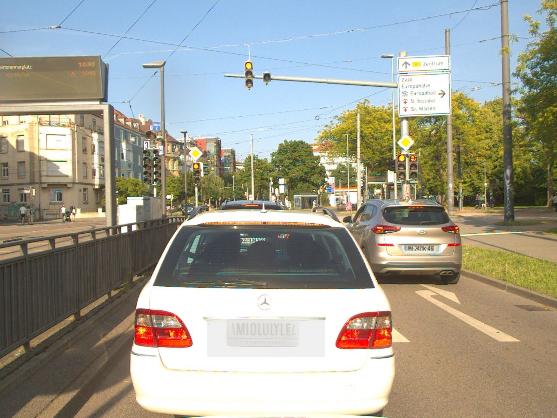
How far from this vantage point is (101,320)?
659 cm

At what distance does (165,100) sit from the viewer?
45.1 feet

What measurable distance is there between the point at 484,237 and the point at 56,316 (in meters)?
18.7

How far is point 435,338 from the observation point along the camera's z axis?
665 cm

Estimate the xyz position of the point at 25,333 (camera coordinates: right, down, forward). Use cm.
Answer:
(-217, 101, 479)

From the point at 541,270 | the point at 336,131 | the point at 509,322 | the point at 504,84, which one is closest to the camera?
the point at 509,322

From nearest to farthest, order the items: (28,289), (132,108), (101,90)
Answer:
1. (28,289)
2. (101,90)
3. (132,108)

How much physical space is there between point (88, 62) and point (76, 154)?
234 ft

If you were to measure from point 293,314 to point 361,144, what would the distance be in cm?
6973

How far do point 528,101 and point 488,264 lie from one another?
1210 centimetres

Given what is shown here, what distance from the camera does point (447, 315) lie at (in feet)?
26.3

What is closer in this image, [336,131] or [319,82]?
[319,82]

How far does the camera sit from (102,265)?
736 cm

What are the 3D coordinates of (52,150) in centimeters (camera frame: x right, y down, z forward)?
(-2950, -729, 7265)

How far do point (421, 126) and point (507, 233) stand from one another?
30525 millimetres

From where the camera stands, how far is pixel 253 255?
339cm

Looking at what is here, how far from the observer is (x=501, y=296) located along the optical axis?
386 inches

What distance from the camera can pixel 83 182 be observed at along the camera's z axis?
253 ft

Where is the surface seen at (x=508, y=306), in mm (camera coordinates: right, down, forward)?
(3563, 1444, 8801)

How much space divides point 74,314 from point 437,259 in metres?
6.77

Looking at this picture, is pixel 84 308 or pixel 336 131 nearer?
pixel 84 308

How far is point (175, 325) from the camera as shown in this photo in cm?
334

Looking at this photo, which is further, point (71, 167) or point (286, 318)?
point (71, 167)
